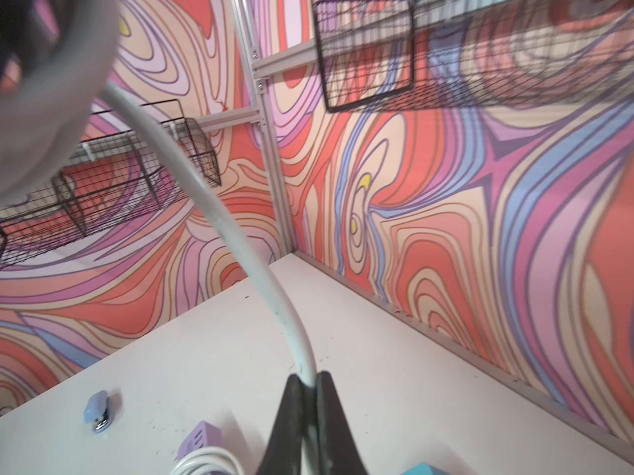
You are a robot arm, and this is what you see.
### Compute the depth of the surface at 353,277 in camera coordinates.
about 65.7 centimeters

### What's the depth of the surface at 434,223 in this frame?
about 44.5 centimeters

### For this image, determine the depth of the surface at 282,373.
about 45.4 centimeters

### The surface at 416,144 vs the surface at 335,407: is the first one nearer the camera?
no

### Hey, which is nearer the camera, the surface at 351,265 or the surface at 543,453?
the surface at 543,453

